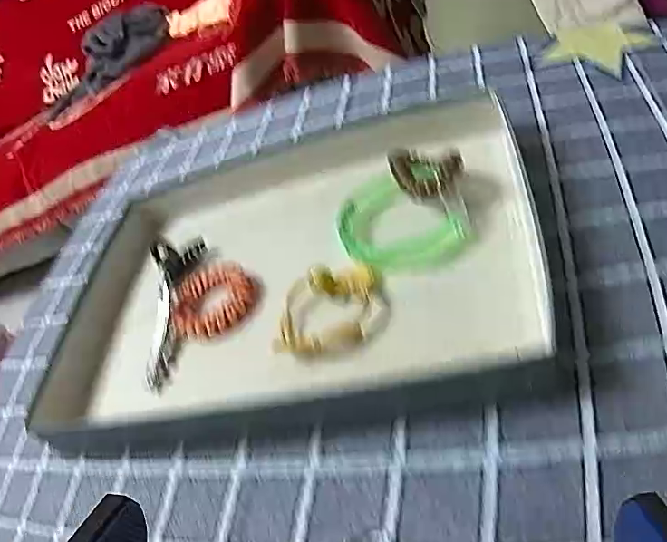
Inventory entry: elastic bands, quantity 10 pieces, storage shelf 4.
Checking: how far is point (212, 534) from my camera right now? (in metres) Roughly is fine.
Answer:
0.23 m.
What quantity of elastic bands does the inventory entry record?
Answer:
10 pieces
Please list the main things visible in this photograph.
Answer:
Shallow tray, hair accessories, checked cloth, red fabric, yellow star
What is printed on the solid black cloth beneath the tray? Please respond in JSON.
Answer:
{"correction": "The cloth beneath the tray is not solid black; it is greyish blue with a pattern of white lines."}
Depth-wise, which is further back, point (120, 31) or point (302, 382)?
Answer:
Point (120, 31).
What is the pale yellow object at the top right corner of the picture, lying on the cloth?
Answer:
It is a flat, star-shaped object.
